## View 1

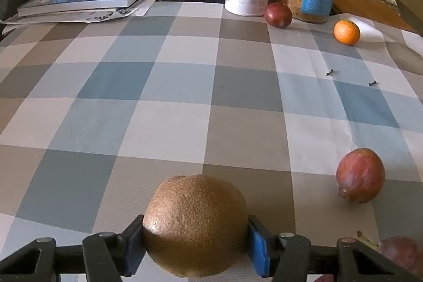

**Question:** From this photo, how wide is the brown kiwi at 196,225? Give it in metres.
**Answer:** About 0.049 meters.

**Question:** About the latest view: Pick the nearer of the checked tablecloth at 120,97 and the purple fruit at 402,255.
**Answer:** The purple fruit.

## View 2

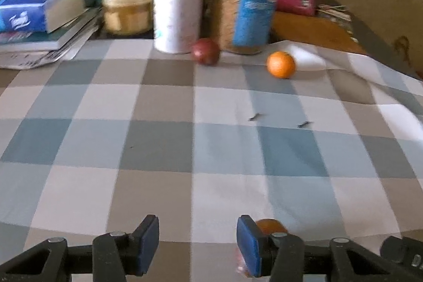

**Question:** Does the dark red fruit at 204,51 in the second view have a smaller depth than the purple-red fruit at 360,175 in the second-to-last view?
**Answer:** No.

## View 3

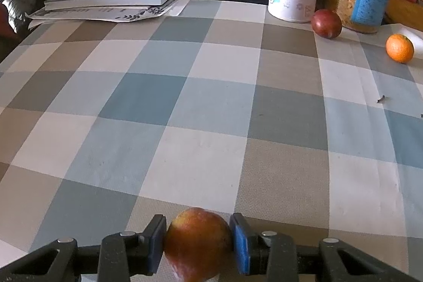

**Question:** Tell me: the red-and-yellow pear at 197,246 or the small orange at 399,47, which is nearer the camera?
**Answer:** The red-and-yellow pear.

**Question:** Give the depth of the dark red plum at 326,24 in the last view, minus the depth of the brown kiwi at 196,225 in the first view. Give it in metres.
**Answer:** 0.160 meters.

